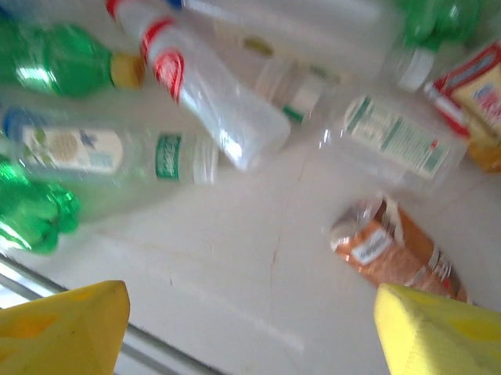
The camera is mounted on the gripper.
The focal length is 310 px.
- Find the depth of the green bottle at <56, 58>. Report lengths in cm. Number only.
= 24
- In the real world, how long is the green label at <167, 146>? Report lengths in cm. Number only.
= 4
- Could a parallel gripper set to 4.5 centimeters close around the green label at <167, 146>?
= Yes
